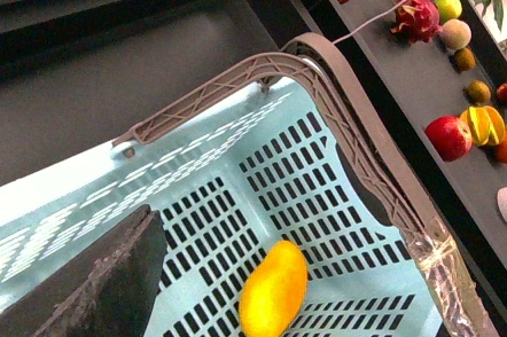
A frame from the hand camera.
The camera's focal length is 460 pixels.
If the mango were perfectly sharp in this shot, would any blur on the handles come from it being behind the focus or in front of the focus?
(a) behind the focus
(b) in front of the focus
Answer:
b
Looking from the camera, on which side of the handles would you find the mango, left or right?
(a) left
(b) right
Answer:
a
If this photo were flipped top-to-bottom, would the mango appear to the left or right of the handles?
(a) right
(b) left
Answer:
b
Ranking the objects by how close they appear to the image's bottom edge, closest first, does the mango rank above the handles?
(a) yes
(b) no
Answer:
a
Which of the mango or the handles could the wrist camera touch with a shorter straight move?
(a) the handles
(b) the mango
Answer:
a
